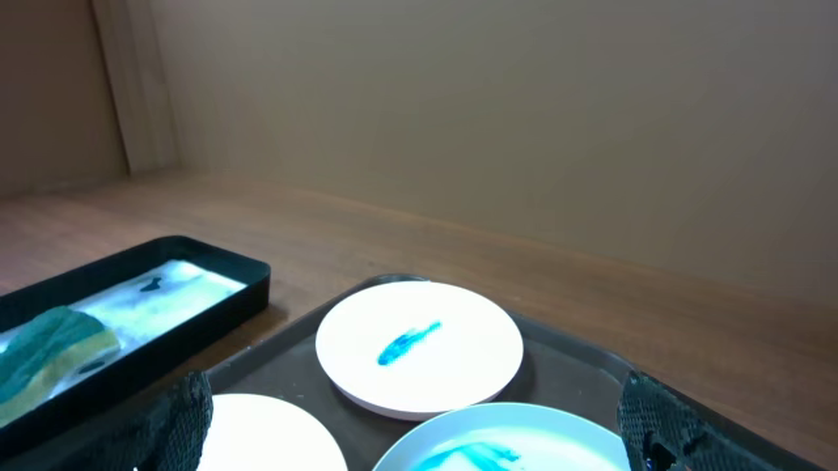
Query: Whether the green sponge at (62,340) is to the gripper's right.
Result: No.
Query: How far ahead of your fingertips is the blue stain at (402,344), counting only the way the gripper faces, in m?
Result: 0.250 meters.
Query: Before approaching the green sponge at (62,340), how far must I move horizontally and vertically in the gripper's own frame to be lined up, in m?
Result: 0.298 meters left; 0.157 meters down.
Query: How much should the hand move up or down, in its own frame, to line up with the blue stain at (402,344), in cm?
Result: 19.1 centimeters down.
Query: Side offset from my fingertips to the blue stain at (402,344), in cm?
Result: 1.4 centimeters left.
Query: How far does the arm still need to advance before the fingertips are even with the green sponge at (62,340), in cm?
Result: 21.0 centimeters.
